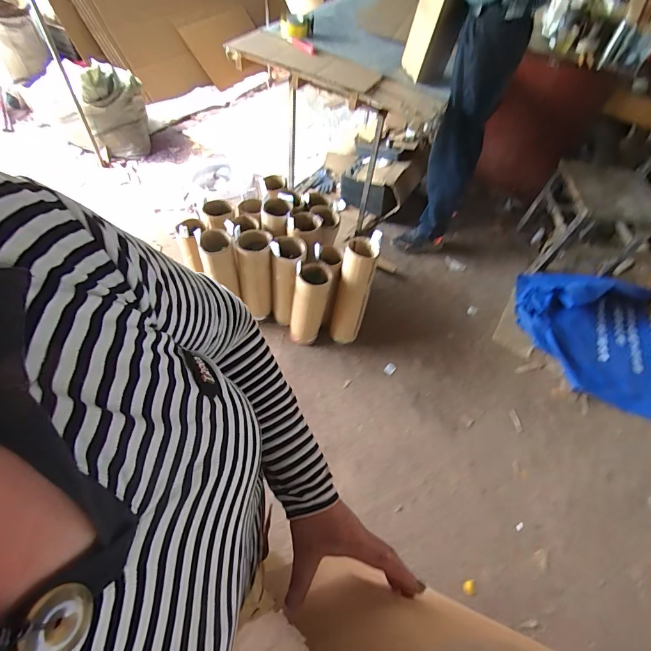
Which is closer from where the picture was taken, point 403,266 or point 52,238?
point 52,238

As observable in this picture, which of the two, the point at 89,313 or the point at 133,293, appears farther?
the point at 133,293

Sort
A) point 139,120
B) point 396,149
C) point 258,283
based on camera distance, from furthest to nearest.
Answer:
1. point 139,120
2. point 396,149
3. point 258,283

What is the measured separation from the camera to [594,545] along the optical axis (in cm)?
132.5

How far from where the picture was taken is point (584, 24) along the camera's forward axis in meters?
1.752

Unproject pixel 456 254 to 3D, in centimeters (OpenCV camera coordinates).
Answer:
(72.1, -39.0, 202.9)

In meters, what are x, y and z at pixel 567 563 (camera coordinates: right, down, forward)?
(0.830, 0.815, 1.262)

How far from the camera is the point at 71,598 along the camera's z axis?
0.172m

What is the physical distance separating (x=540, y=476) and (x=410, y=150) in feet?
5.462

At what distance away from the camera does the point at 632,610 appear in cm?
122.2

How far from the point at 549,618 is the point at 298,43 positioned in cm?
237.8

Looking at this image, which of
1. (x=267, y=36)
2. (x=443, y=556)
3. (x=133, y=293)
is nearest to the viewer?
(x=133, y=293)

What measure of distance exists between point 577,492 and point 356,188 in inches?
66.70

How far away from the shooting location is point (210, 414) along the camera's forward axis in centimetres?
27.6

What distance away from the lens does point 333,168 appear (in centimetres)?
222.6

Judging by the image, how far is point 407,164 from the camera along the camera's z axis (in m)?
2.004

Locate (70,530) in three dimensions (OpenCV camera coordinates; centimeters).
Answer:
(-12.5, 10.0, 18.0)

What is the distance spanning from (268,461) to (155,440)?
217mm

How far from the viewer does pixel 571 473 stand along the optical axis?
4.764 feet

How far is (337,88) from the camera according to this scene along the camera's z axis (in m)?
1.525

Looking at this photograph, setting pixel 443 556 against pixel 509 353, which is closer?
pixel 443 556

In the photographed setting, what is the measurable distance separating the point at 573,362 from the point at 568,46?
1523 mm

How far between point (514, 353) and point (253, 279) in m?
1.241
